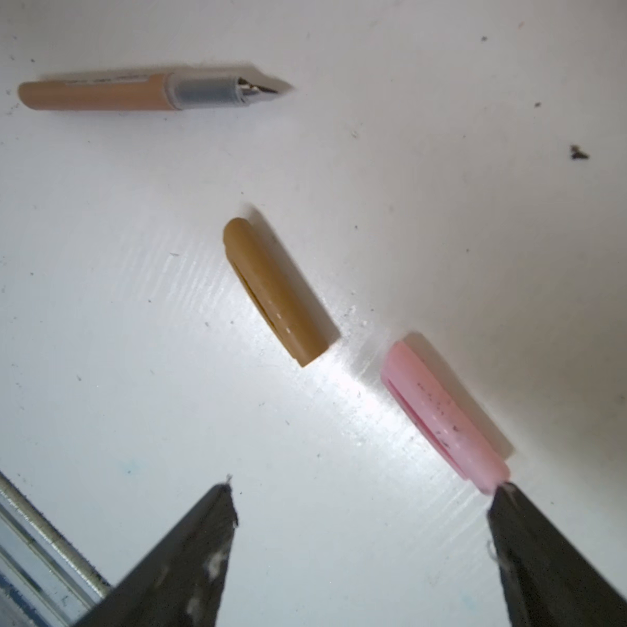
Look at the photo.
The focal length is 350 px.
the pink cap at [410, 382] alignment move from the gripper axis ... Right 19 millimeters / up 5 millimeters
vertical fingertip jog to the brown cap at [267, 286] in wrist frame ... Up 36 millimeters
the brown cap at [267, 286] lateral position vs fingertips ... Left 35 millimeters
camera range to the pink cap at [410, 382] ... 133 millimeters
